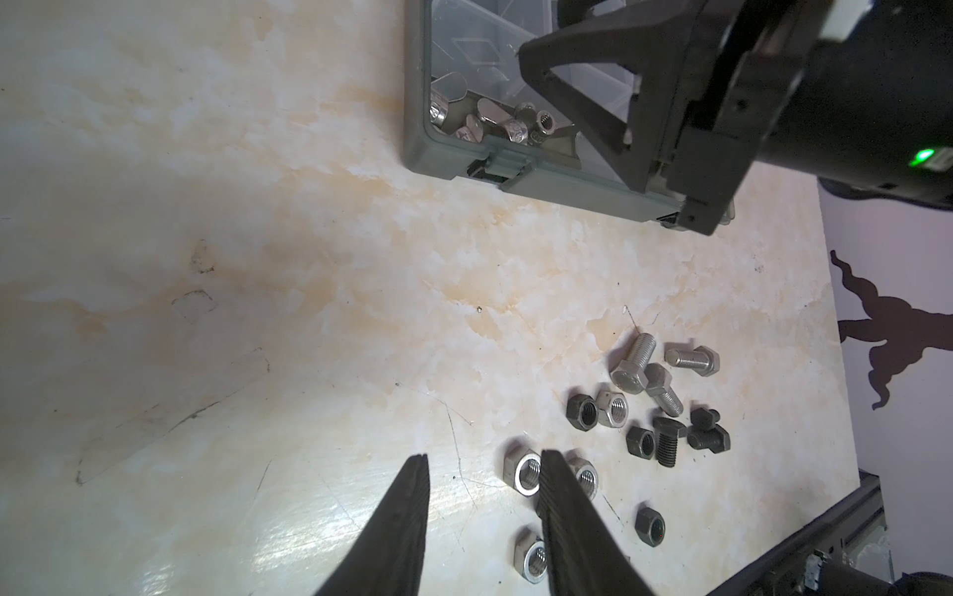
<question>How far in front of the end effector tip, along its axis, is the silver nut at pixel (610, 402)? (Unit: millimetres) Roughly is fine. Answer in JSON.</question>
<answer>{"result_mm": 123}</answer>
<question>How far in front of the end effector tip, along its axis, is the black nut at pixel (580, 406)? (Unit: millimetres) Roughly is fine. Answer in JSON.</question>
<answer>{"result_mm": 111}</answer>
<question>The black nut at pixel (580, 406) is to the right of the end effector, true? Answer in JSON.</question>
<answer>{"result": true}</answer>
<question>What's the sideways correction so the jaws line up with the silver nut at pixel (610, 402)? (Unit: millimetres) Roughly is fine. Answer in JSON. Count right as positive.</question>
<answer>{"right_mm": 100}</answer>
